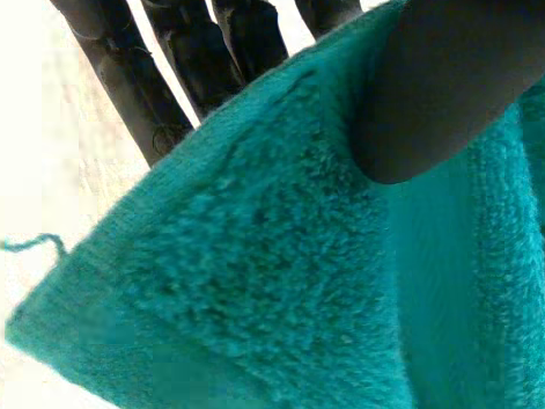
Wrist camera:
In this picture, how far from the camera is the surface at [130, 165]? Tell me briefly.

640 mm from the camera.

How far does the surface at [8, 406] sit from the surface at [130, 165]? Tell me briefly.

Estimated: 331 mm.

Not the pixel distance, the real one: how far is the surface at [4, 125] from the surface at [39, 21]? Tell me briefly.

Straight line: 134 mm.

Work out how far the surface at [39, 102] is from the camera's viewpoint. Answer in a sentence.

The camera is 571 mm from the surface at [39, 102].

Estimate the camera's range to the surface at [27, 145]. Tell me briefly.

Roughly 570 mm.

